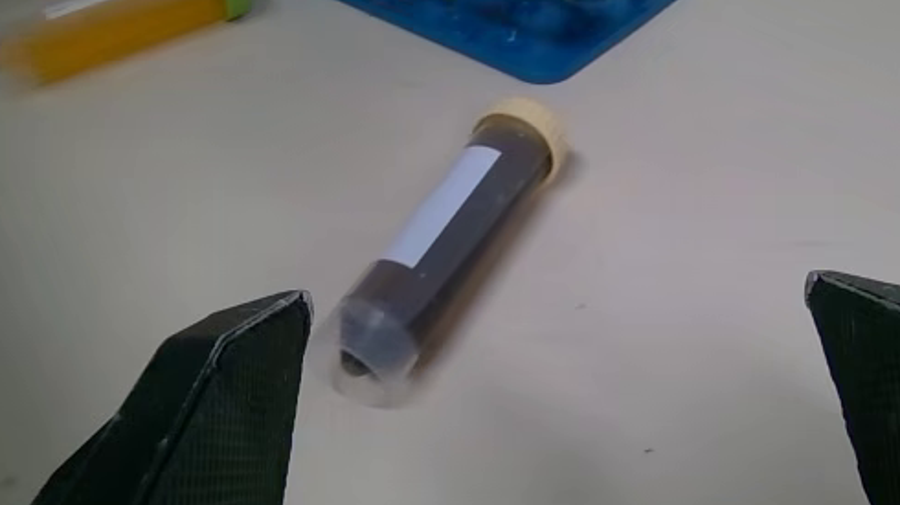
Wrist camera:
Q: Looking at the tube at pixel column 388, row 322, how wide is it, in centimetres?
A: It measures about 2.5 cm.
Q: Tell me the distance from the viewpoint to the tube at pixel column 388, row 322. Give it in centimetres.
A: It's about 19.1 cm away.
